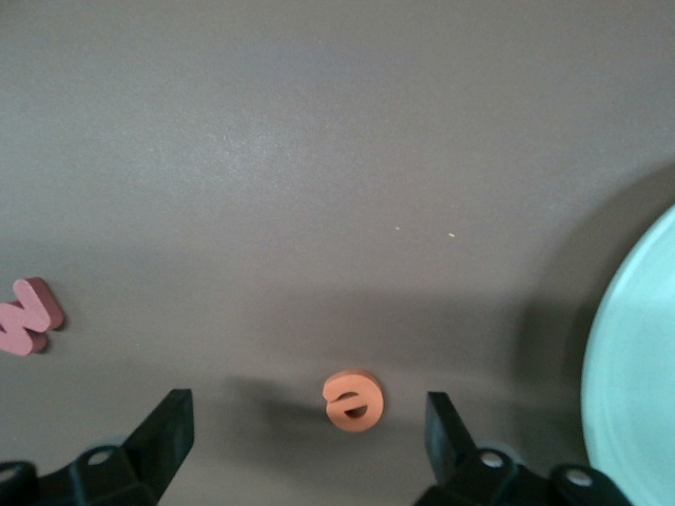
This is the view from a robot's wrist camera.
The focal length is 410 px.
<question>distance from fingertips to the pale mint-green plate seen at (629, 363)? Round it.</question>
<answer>My estimate: 13 centimetres.</answer>
